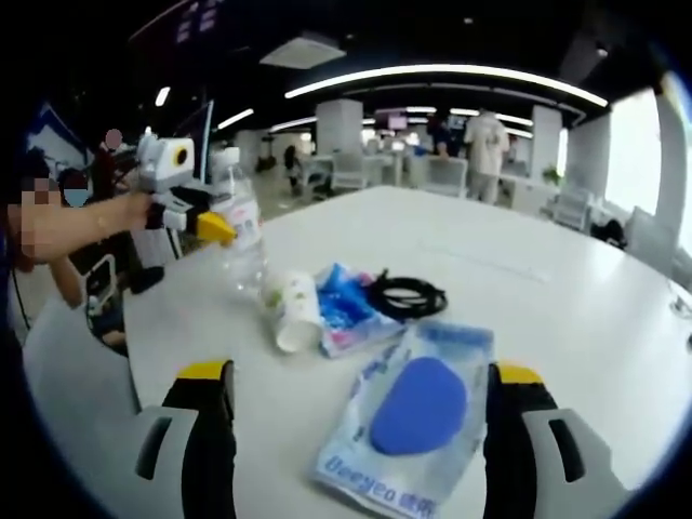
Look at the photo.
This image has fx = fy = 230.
Of the two, the spot at pixel 478,338 and the spot at pixel 292,217, the farther is the spot at pixel 292,217.
The spot at pixel 491,358 appears at a camera distance of 196 mm.
Weighing the spot at pixel 408,388 against the spot at pixel 523,296 for camera distance, the nearer is the spot at pixel 408,388.
